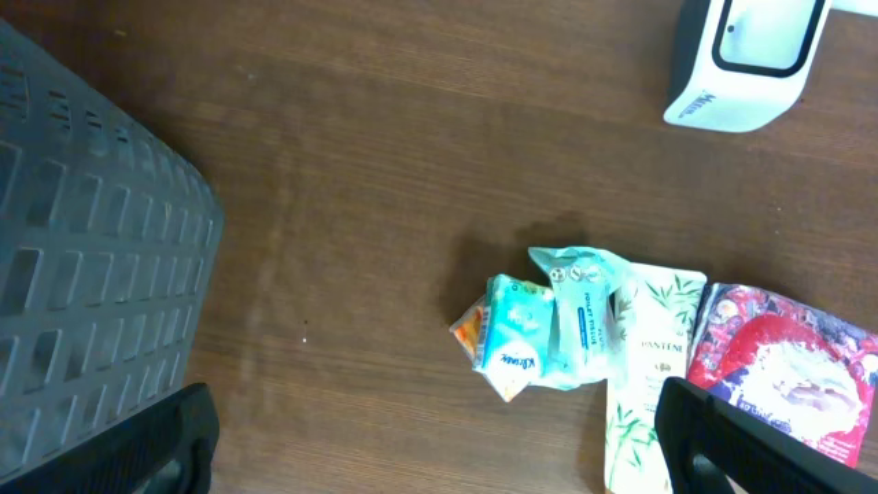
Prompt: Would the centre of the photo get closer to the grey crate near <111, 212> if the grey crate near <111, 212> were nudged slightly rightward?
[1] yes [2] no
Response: [1]

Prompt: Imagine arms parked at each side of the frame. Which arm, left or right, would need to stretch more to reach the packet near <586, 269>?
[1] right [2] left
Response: [2]

